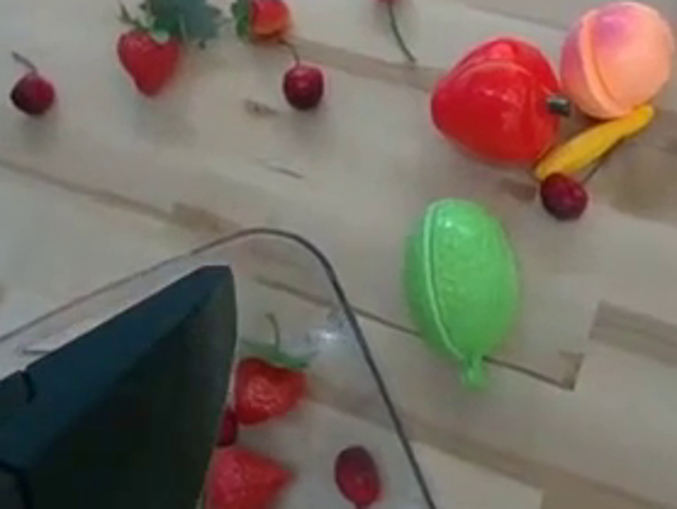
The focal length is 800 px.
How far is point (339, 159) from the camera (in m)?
0.412
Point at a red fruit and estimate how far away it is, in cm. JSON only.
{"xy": [247, 476], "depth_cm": 33.5}
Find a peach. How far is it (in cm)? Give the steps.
Location: (614, 57)
Opposite edges: (617, 3), (617, 115)
Apparent size = 115 - 3 = 112 px
True size ≈ 5.4 cm
Depth = focal length · true size / apparent size = 800 · 5.4 / 112 = 38.6 cm
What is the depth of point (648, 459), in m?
0.339
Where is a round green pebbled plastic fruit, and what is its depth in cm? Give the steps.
Location: (459, 261)
Opposite edges: (461, 200), (461, 368)
Apparent size = 368 - 200 = 168 px
True size ≈ 7.2 cm
Depth = focal length · true size / apparent size = 800 · 7.2 / 168 = 34.3 cm
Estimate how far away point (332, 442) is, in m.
0.360
